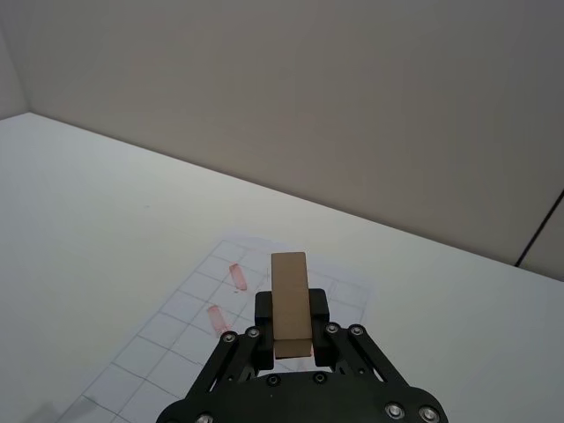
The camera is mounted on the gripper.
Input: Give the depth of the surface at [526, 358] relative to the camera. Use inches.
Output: 13.6
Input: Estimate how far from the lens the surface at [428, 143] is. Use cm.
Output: 42.0
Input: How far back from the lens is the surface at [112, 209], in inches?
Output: 18.9
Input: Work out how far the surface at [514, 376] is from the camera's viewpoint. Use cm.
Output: 33.0
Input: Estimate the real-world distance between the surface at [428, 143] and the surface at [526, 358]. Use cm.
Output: 25.2
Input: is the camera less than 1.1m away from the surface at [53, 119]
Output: yes
